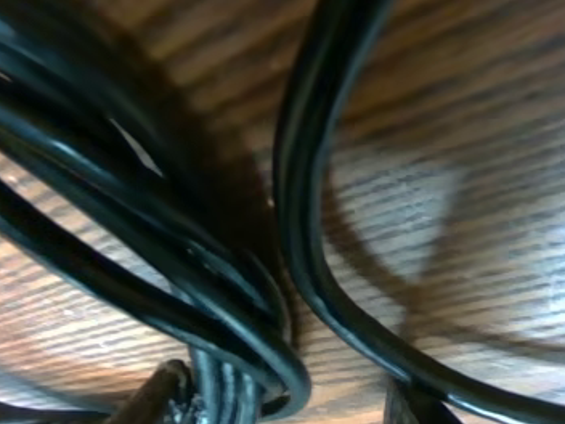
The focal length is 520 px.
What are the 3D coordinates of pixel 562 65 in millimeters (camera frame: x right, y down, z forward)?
(28, -15, 51)

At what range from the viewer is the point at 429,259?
0.074 meters

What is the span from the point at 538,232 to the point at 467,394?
0.032 meters

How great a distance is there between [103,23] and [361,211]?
4.0 centimetres

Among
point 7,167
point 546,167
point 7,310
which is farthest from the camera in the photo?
point 7,310

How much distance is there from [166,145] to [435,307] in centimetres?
4.7

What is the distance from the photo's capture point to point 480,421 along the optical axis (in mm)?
100

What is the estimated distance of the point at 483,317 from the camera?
3.12 inches

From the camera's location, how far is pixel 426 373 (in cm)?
8.2

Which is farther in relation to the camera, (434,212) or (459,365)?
(459,365)

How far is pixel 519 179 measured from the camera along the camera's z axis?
61mm

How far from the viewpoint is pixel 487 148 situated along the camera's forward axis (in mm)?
59

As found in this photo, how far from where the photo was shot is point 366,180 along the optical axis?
0.219 ft

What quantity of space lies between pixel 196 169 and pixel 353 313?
0.032m

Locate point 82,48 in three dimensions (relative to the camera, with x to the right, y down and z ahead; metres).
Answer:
(-0.023, -0.019, 0.061)

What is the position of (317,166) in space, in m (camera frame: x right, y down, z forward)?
(0.004, -0.006, 0.065)

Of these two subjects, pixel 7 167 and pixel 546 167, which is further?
pixel 7 167

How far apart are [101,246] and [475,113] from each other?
6.3 cm

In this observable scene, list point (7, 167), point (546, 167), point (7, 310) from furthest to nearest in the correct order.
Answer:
point (7, 310) > point (7, 167) > point (546, 167)

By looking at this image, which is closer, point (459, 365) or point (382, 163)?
point (382, 163)

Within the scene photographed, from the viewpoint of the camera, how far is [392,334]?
8.3 centimetres

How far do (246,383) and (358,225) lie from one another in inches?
1.55

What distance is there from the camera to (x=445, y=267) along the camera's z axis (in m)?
0.074
